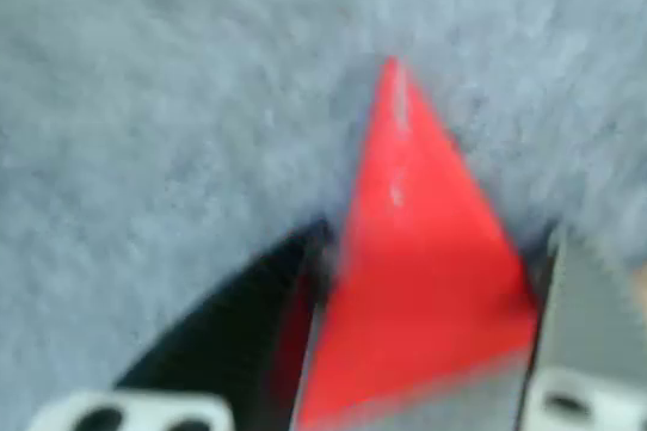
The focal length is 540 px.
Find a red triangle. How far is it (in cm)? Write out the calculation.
Pixel: (436, 291)
Edges: (343, 247), (528, 292)
Size in the image = sqrt((528 - 343)^2 + (292 - 247)^2) = 190 px
Physical size: about 4.0 cm
Distance = focal length * physical size / size in the image = 540 * 4.0 / 190 = 11.4 cm
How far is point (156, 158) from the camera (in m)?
0.107
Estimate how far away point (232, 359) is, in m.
0.087
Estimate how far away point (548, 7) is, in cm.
9.6
